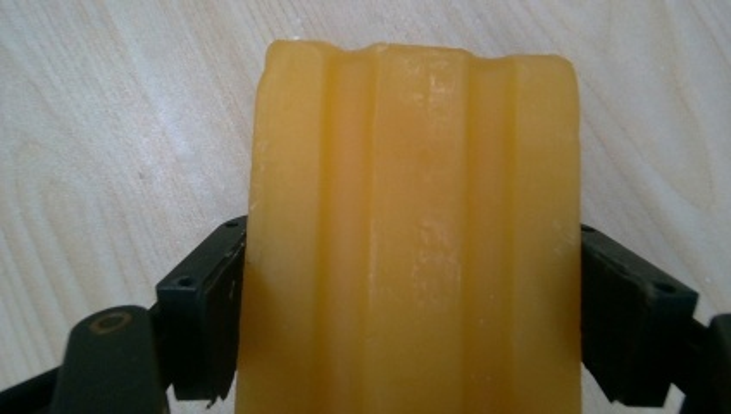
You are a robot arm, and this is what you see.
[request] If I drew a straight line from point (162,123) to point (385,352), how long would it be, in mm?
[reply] 90 millimeters.
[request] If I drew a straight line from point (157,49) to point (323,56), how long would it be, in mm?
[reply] 65 millimeters.
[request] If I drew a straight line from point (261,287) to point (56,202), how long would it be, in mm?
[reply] 77 millimeters.
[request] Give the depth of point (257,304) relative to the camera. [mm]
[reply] 74 millimeters.
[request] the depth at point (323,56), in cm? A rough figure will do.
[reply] 8 centimeters.
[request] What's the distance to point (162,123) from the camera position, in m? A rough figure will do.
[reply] 0.11 meters.
